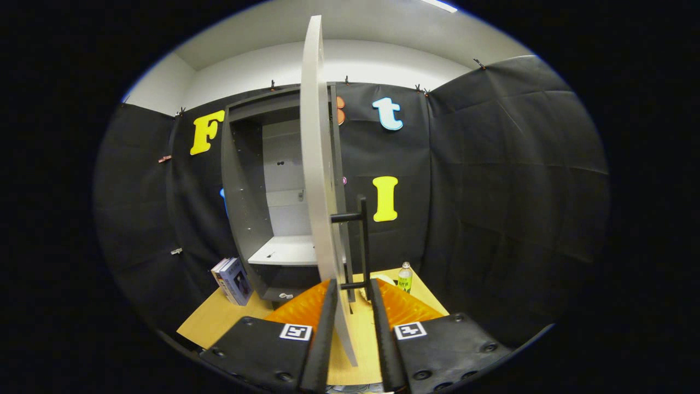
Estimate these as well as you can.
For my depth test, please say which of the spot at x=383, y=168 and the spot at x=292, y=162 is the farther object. spot at x=383, y=168
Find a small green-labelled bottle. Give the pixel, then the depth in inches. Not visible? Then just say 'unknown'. x=404, y=277, 27 inches
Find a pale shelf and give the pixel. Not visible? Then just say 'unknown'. x=284, y=251
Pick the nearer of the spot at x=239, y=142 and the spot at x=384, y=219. spot at x=239, y=142
